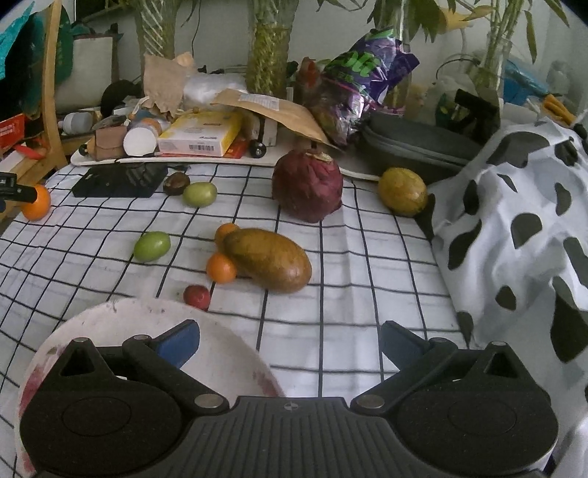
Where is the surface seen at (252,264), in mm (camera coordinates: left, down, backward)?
(29, 7, -211)

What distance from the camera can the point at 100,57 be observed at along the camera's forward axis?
58.5 cm

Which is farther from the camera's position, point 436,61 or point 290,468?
point 436,61

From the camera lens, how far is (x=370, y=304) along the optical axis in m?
0.227

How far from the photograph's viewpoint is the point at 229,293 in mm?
225

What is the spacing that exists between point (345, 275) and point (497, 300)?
5.99 inches

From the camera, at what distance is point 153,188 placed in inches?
12.42

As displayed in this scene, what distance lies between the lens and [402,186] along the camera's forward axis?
0.960ft

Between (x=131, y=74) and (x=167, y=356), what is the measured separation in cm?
112.5

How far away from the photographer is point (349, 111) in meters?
0.355

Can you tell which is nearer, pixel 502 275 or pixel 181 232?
pixel 502 275

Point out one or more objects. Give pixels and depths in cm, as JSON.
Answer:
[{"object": "cow-patterned cloth", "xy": [515, 228], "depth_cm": 21.4}, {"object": "brown oval fruit", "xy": [270, 265], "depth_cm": 20.8}, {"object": "small red fruit", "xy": [197, 296], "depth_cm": 20.4}, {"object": "large dark-red fruit", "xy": [308, 186], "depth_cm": 25.5}, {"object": "shallow white bowl", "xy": [228, 346], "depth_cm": 16.6}, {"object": "green fruit", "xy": [151, 245], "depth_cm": 23.0}]

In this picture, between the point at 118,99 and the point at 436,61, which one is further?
the point at 436,61

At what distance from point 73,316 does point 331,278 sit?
0.243m

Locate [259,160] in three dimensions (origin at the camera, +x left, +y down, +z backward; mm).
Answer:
(44, -136, -376)

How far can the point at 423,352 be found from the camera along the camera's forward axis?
0.288 ft

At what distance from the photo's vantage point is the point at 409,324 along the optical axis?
0.709ft

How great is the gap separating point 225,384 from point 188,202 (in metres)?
0.207
